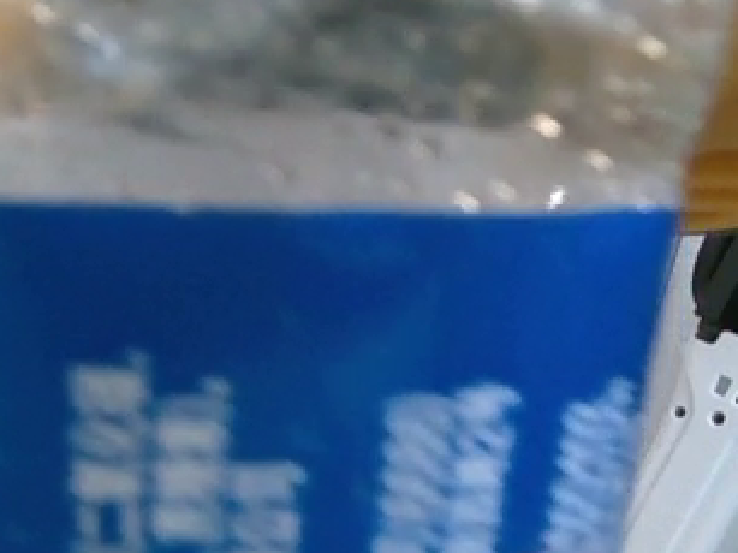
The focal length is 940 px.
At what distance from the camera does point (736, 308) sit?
0.438 meters

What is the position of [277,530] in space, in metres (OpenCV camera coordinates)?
(-0.005, 0.013, 0.047)

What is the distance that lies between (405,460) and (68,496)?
0.017m

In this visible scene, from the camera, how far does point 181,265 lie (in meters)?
0.045

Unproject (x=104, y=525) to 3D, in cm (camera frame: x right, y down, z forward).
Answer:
(-1.3, 1.3, 4.5)

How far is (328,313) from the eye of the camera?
0.047m

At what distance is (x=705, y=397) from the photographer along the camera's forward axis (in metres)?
0.437

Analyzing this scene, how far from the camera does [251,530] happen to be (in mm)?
47

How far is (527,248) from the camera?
0.048 m

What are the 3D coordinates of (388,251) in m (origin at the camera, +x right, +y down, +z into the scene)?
(0.001, -0.001, 0.046)

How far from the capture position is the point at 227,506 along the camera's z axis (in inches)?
1.83

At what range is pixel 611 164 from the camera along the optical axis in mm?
52

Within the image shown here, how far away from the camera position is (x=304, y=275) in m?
0.046

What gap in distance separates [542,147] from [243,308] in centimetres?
1.8
